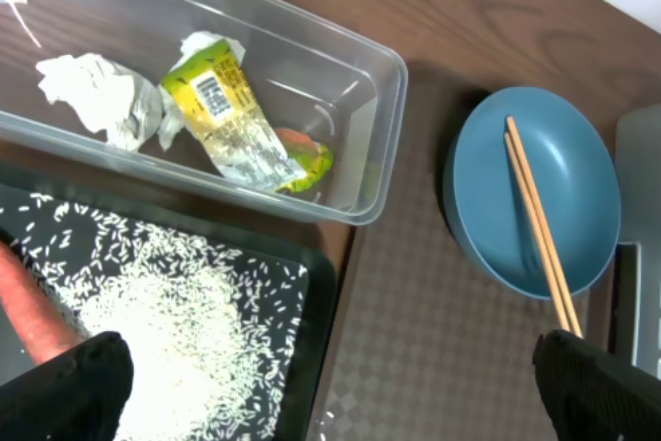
1. Should you shift left or right to be lined up with the carrot located at <27, 308>?
left
2. how far is the wrapper located at <234, 118> in front of gripper along the direction its pointing
Round it.
24 cm
3. whats the distance to the black tray located at <316, 280> from the gripper fingers
Round it.
27 cm
4. Tell me how far into the scene the carrot located at <27, 308> sits, measured from the camera. Round it.
28 cm
